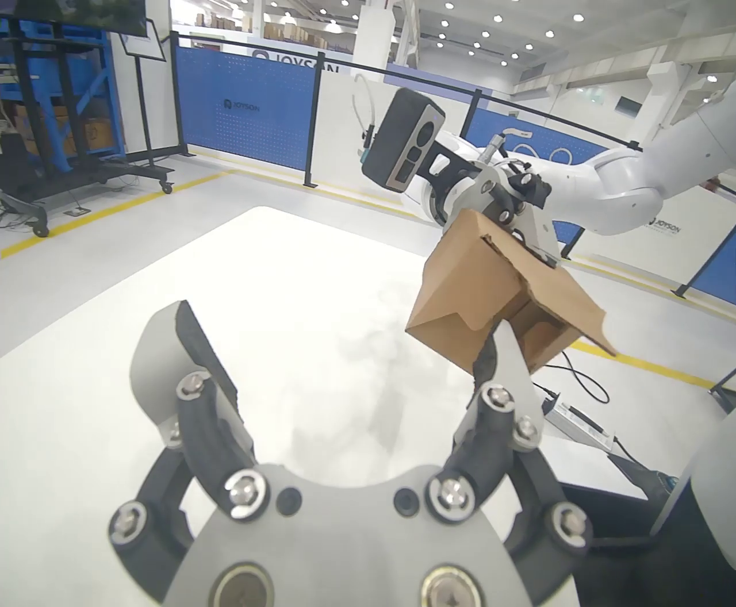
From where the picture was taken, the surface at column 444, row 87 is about 2.3 m away.
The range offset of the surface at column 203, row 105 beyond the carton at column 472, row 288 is 2.6 m.
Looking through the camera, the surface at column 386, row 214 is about 2.9 m away.
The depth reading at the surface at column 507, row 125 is 2.4 m.
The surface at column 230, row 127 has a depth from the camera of 2.9 m.
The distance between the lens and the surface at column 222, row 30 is 3.2 m.
